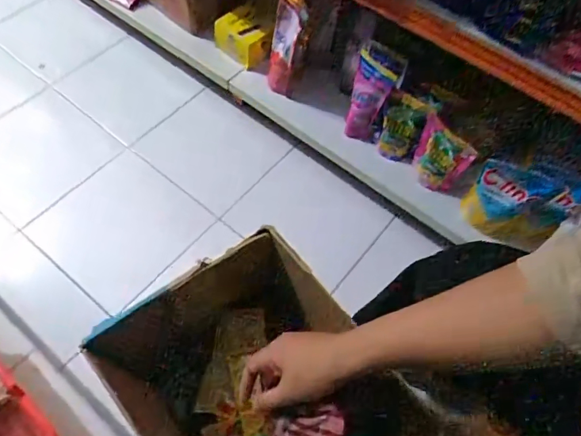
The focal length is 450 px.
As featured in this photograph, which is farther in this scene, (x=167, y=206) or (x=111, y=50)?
(x=111, y=50)

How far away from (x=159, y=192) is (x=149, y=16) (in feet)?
1.479

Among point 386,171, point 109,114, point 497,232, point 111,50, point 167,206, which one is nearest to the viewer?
point 497,232

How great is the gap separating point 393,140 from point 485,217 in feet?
0.813

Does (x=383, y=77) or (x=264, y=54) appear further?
(x=264, y=54)

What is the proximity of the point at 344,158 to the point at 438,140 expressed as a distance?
0.704 ft

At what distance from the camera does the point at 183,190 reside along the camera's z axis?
1.109 meters

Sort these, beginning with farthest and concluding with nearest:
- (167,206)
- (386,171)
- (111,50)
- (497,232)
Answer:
(111,50) > (167,206) > (386,171) > (497,232)

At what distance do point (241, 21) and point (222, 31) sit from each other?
0.053m

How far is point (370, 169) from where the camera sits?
1008mm

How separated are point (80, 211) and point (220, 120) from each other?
39.5cm

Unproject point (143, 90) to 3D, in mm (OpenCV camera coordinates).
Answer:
(-452, -392, 1398)

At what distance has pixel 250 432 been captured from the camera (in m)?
0.678

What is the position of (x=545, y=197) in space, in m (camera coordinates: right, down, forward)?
(0.434, -0.036, 0.776)

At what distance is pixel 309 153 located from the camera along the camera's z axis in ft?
3.386

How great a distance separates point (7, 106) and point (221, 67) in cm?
90.2

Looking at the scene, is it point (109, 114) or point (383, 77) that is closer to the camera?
point (383, 77)

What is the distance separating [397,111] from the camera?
2.922 feet

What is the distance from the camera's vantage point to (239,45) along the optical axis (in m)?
1.055

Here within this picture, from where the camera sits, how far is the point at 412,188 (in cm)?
101.1

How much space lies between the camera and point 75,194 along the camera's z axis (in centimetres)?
105.4

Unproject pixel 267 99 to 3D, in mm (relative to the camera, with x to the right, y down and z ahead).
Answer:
(-53, -275, 1056)

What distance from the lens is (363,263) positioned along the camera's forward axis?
0.977 meters
